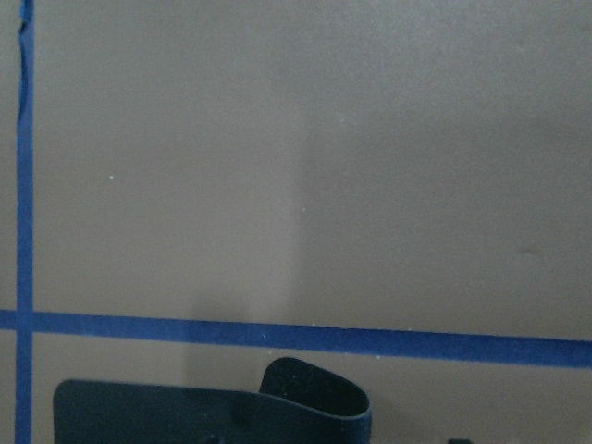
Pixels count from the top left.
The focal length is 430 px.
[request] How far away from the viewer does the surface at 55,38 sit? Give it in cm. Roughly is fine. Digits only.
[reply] 21
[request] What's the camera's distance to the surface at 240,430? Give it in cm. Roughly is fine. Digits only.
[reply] 15
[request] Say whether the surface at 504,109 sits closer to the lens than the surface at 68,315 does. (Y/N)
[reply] Y.
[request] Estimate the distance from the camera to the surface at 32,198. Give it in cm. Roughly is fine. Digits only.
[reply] 21
